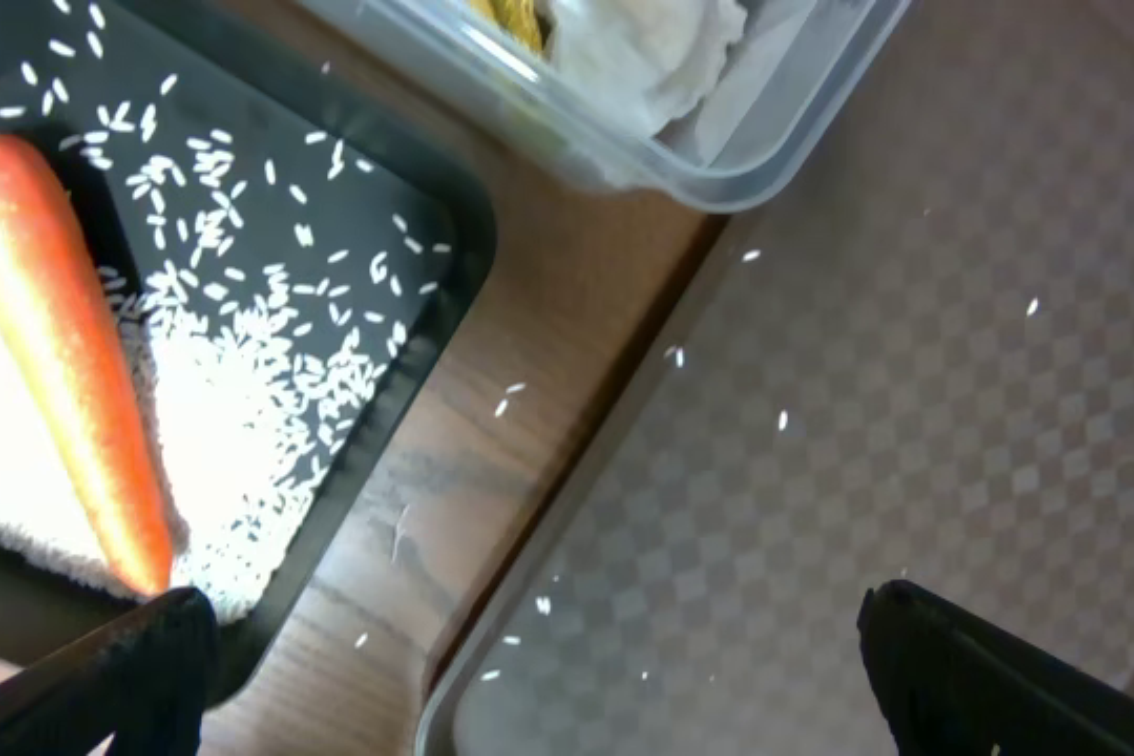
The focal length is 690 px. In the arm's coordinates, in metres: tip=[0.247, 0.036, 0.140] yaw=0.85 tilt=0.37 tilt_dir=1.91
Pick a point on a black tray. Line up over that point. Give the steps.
Black tray: pixel (471, 227)
Where the gripper would land: (461, 417)
Gap right in the image ~ 0.003 m
Gap up in the image ~ 0.065 m
Image right, in the arm's axes = (cos(yaw), sin(yaw)) = (cos(0.85), sin(0.85)) = (0.660, 0.751)
Image up, in the arm's axes = (-sin(yaw), cos(yaw)) = (-0.751, 0.660)
Move = gap right * image right + gap up * image up = 0.003 * (0.660, 0.751) + 0.065 * (-0.751, 0.660) = (-0.047, 0.045) m
Goal = tip + move = (0.247, 0.036) + (-0.047, 0.045) = (0.200, 0.081) m
Length of the move = sqrt((-0.047)**2 + 0.045**2) = 0.065 m
Lined up before the move (within 0.02 m)? 0.065 >= 0.02, so no
